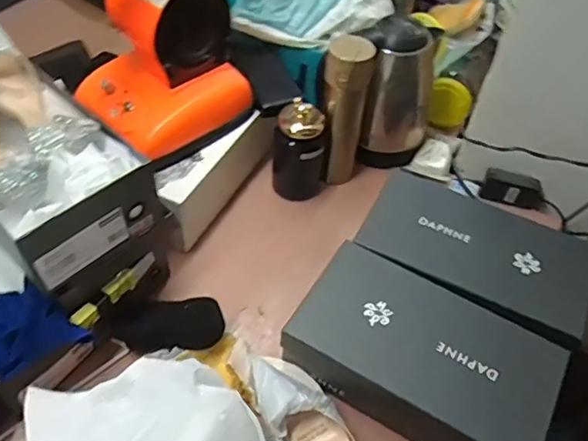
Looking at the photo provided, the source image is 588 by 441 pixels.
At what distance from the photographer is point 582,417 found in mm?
1159

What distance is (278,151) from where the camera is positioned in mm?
817

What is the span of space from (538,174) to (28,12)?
3.584 ft

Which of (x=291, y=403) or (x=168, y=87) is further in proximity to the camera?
(x=168, y=87)

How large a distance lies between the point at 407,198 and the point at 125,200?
370mm

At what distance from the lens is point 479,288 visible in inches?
27.78

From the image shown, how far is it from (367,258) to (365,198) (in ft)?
0.782

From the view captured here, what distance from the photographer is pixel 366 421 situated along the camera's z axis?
2.106 feet

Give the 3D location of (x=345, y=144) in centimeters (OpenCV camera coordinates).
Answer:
(8.2, -12.0, 86.4)

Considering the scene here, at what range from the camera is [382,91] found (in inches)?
35.05

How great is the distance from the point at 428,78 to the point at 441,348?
1.459ft

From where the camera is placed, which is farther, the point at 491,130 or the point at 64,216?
the point at 491,130

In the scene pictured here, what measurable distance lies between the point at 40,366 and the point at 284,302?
0.313 metres

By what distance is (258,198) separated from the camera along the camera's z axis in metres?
0.876

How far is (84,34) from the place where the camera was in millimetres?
1124

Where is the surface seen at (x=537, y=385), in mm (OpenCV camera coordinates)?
(266, 181, 594)

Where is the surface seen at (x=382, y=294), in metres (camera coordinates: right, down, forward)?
(0.108, 0.090, 0.663)

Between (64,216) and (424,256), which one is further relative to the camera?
(424,256)

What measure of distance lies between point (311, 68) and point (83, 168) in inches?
18.40

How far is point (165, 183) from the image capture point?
29.06 inches

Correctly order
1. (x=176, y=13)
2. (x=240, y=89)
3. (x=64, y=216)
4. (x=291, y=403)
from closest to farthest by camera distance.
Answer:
(x=64, y=216)
(x=291, y=403)
(x=176, y=13)
(x=240, y=89)

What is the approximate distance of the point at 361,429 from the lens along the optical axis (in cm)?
63.2

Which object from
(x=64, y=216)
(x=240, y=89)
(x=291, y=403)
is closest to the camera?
(x=64, y=216)
